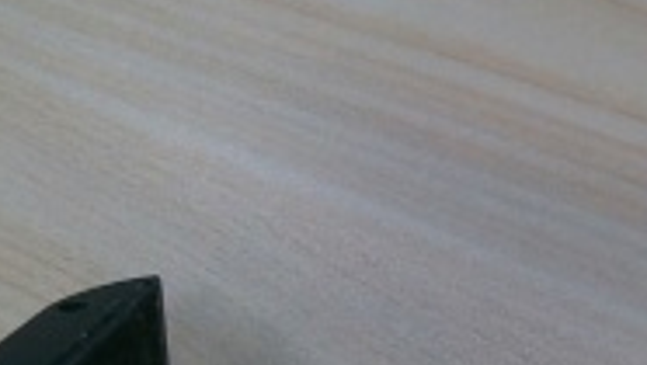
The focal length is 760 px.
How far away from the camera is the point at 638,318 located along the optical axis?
3.87 inches

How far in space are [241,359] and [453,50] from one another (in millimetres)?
62

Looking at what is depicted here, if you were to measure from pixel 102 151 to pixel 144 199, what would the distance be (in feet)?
0.040

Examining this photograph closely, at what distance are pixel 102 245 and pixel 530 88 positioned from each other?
0.071 metres

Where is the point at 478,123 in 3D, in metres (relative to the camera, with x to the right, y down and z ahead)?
(0.025, -0.009, 0.120)

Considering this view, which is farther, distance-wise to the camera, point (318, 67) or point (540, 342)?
point (318, 67)

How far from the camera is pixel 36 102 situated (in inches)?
5.30

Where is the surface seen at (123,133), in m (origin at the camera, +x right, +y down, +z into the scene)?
(-0.031, -0.007, 0.129)

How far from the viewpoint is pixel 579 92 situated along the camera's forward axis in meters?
0.120

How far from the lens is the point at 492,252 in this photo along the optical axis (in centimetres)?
10.7

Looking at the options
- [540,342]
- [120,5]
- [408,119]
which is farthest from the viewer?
[120,5]

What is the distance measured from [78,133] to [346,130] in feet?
0.142

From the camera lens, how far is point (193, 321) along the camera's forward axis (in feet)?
0.357

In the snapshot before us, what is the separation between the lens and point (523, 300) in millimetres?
103

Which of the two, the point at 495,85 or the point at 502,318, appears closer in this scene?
the point at 502,318

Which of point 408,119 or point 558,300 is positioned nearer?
point 558,300

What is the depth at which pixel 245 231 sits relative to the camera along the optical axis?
11.5cm

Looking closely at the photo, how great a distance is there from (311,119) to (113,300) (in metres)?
0.055

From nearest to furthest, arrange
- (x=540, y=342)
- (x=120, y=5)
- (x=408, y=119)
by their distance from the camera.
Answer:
(x=540, y=342), (x=408, y=119), (x=120, y=5)

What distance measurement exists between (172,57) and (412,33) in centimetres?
4.1

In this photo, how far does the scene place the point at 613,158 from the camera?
0.113 meters

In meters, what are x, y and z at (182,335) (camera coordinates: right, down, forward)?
(-0.019, 0.021, 0.108)

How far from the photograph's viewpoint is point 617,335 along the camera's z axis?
0.320 ft
